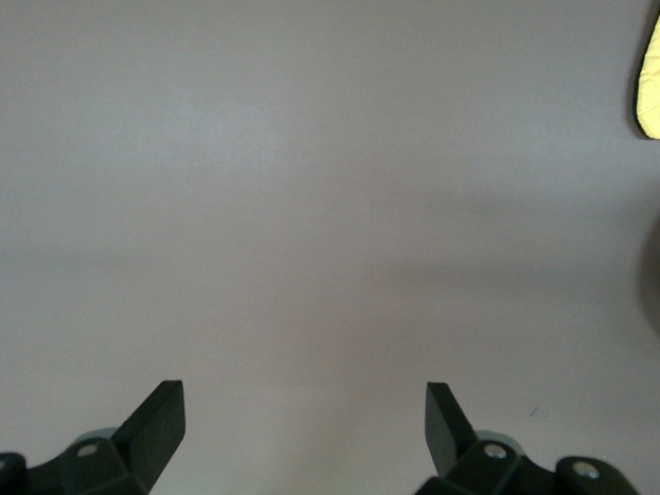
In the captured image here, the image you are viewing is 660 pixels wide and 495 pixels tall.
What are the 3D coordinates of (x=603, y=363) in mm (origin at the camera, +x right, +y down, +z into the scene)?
(410, 173, 608)

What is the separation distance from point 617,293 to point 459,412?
0.592 metres

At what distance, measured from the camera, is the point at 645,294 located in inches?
22.98

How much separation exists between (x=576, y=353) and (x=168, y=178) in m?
0.650

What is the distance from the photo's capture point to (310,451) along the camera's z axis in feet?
2.165

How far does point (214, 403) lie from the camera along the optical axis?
65.0cm

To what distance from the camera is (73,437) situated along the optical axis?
0.675 m

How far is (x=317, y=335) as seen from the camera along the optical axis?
0.618m

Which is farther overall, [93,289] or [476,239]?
[93,289]

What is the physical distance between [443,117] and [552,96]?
14.4 centimetres

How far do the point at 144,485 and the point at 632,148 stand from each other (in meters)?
0.657

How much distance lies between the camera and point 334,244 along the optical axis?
58.8 cm

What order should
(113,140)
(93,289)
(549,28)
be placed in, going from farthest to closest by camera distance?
1. (93,289)
2. (113,140)
3. (549,28)

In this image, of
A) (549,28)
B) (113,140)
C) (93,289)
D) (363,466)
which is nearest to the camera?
(549,28)

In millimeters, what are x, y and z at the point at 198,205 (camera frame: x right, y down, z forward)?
(-188, -60, 586)

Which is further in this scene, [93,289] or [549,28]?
[93,289]

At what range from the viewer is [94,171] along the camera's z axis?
1.917 feet

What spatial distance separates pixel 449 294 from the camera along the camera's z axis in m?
0.597

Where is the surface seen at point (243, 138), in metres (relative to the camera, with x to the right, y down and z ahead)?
(-0.119, -0.150, 0.564)

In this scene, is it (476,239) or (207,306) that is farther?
(207,306)

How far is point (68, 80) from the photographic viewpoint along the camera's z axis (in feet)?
1.840

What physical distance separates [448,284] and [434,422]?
47.5 centimetres

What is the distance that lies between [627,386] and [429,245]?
0.377m
